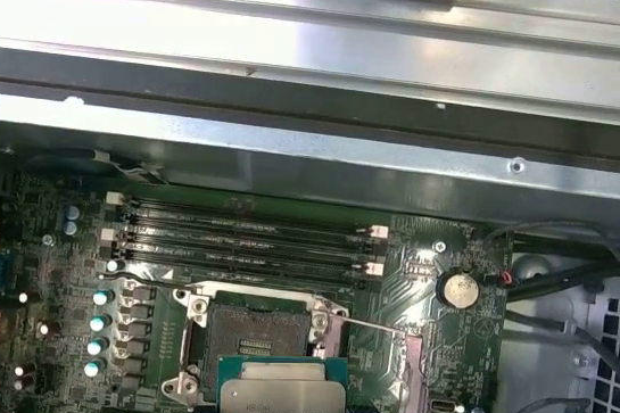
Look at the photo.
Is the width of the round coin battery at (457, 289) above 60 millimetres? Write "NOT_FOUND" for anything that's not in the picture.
No

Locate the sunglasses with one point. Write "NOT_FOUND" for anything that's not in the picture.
NOT_FOUND

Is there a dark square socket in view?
Yes

